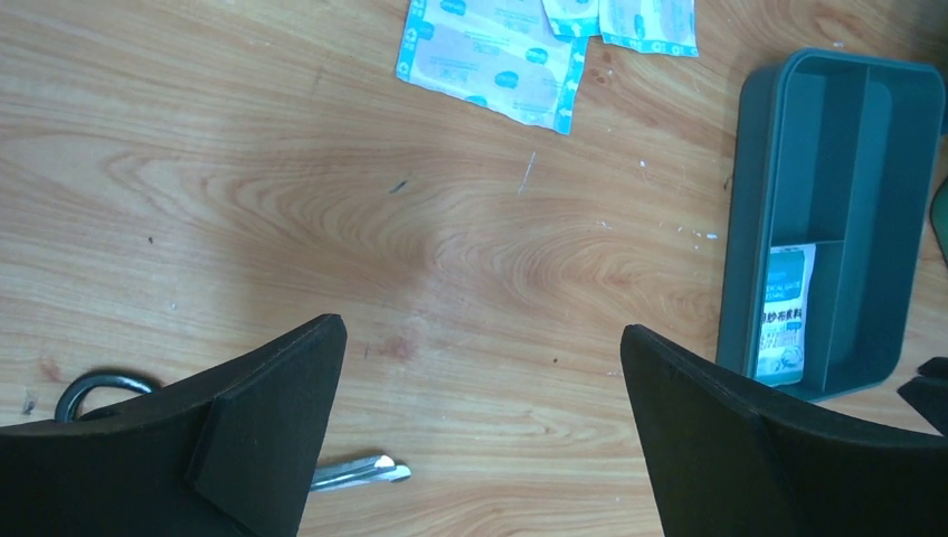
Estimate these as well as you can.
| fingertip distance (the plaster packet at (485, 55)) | 5.3 in |
